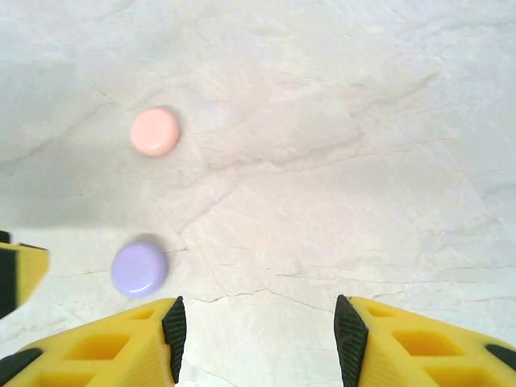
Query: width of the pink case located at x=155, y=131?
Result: Approx. 5.0 cm
